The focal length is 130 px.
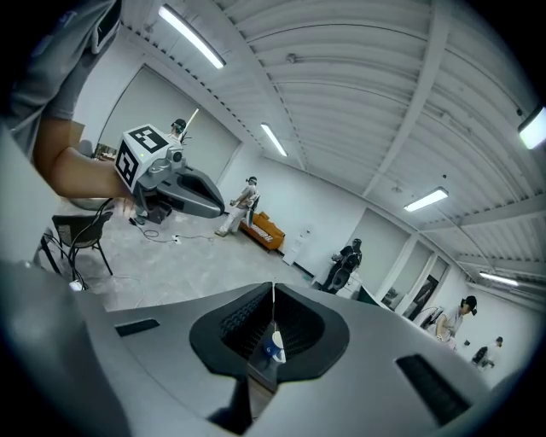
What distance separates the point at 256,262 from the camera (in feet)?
8.724

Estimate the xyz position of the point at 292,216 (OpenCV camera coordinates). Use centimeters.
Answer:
(56.1, -8.6, 389.5)

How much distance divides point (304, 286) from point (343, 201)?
2.492m

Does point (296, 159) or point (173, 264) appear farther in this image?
point (296, 159)

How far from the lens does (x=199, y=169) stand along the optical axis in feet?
10.729

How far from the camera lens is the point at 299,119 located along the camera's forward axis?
2.005 metres

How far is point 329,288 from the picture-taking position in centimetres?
260.2

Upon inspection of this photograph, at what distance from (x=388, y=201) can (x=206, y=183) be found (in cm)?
391.3

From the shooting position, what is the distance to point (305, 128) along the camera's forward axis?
2.145m

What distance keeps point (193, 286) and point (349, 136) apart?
3.063m

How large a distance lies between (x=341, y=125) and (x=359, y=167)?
1.118m

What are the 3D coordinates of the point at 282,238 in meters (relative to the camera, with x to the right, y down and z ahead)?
(0.272, 0.585, 3.849)

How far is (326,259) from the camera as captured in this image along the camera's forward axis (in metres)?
3.363

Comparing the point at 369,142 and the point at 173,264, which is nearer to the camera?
the point at 173,264

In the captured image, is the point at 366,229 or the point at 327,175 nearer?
the point at 366,229

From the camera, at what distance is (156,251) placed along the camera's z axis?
4.317ft

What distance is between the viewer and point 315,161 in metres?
3.254
